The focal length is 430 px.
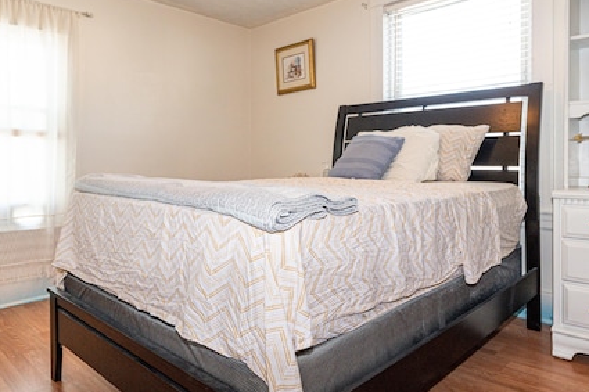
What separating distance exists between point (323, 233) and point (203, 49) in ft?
12.0

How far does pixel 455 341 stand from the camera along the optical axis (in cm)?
178

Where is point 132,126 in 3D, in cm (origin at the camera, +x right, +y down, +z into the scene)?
(-143, -62, 389)

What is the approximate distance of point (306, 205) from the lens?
1.22 metres

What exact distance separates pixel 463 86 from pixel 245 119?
2.47 m

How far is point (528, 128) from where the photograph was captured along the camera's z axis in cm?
266

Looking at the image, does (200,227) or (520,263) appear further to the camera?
(520,263)

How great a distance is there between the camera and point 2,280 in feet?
10.7

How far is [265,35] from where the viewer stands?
4629mm

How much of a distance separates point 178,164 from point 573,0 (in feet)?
11.3

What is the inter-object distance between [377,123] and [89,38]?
2468 mm

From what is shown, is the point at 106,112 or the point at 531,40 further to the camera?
the point at 106,112

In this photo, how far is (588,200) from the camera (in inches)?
83.0

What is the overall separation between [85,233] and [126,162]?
1.97 m

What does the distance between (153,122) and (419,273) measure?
124 inches

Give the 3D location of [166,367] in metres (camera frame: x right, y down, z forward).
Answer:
(-0.40, 0.55, 1.43)

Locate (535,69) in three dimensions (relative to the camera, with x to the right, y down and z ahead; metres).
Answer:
(1.60, -0.84, 2.74)

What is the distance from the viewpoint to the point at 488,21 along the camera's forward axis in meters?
2.99

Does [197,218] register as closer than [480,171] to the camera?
Yes

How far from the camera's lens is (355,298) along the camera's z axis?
1.33 meters

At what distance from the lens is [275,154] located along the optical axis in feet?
15.2

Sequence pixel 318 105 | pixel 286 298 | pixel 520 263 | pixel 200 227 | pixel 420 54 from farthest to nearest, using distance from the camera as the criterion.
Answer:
pixel 318 105
pixel 420 54
pixel 520 263
pixel 200 227
pixel 286 298

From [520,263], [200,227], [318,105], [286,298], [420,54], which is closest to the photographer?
[286,298]
